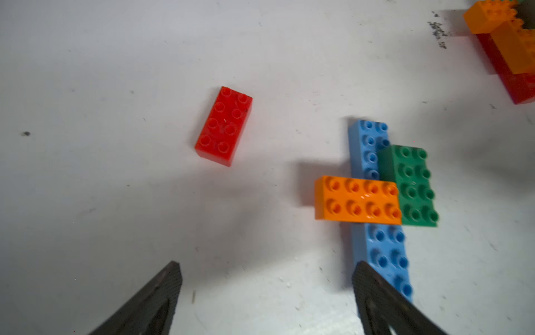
**From the wrist camera's view, on which side of the gripper, left or right, could another object sit without sharing the orange brick at (x=350, y=199)'s side?
a) right
b) left**
b

**With columns numbered from the left edge, is the column shift that would bring the orange brick at (x=350, y=199) to the centre positive or negative?
a) negative
b) positive**
a

**Stitching this image onto the right end of a panorama, would the dark green studded brick at (x=402, y=161) sit nearer the stitch line than the far edge?
a) no
b) yes**
a

